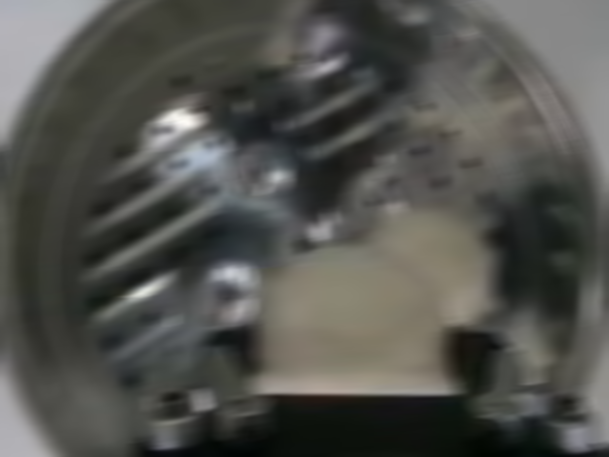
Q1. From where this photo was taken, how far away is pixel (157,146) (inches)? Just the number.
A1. 14

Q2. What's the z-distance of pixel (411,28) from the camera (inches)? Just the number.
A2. 14

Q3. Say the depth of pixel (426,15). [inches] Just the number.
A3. 13

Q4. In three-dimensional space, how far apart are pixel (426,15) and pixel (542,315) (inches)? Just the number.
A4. 7

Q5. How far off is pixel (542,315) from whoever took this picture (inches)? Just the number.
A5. 12

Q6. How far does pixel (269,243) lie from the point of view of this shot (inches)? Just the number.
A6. 14

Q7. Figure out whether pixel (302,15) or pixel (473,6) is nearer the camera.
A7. pixel (473,6)

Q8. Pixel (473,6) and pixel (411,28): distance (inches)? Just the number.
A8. 2

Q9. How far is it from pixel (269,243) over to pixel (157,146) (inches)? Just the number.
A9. 4

